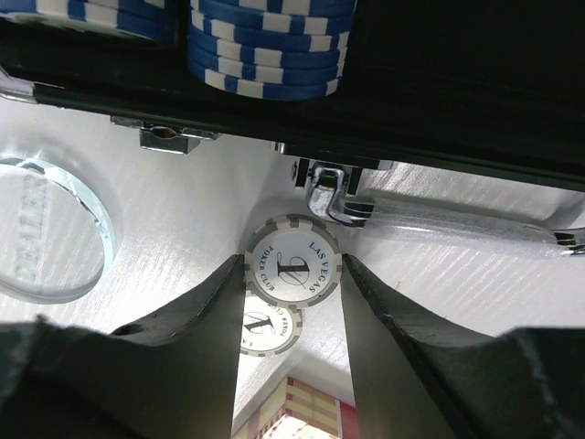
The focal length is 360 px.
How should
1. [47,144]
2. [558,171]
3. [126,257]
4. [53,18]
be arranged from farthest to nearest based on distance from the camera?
[126,257], [47,144], [558,171], [53,18]

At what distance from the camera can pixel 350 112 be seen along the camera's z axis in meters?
0.086

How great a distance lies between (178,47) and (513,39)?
0.309ft

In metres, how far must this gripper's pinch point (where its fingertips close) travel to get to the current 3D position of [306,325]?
0.035

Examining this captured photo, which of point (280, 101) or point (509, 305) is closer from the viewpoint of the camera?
point (280, 101)

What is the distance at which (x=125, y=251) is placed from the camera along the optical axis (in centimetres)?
15.0

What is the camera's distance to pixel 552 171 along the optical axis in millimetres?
96

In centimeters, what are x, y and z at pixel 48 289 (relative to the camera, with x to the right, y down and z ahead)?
(-10.8, 3.0, 15.4)

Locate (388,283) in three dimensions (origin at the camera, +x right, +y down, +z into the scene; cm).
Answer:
(4.0, 2.7, 15.5)

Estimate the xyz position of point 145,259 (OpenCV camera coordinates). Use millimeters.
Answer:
(-64, 16, 152)

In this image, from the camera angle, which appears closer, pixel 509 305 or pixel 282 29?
pixel 282 29

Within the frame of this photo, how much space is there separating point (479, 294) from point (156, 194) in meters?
0.143

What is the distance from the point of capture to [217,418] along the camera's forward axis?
94 mm

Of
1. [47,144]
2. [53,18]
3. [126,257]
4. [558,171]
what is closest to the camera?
[53,18]

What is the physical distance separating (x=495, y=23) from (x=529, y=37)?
0.037 ft

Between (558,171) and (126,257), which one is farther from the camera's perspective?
(126,257)

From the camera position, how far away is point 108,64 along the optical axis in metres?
0.085

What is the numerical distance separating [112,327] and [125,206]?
0.216ft

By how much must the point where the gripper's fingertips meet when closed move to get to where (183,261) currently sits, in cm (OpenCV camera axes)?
(-4.7, 0.0, 0.2)

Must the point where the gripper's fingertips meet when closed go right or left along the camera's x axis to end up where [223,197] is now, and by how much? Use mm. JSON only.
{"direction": "left", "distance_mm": 27}

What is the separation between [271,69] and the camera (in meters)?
0.076

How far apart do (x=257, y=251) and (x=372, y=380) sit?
0.219 ft

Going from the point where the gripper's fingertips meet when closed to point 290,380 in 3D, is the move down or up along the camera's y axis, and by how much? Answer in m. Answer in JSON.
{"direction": "down", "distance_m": 0.063}

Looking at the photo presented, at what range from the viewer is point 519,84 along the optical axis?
0.108 meters

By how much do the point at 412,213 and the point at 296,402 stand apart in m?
0.107

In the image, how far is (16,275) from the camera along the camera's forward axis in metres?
0.151

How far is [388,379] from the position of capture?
2.97 inches
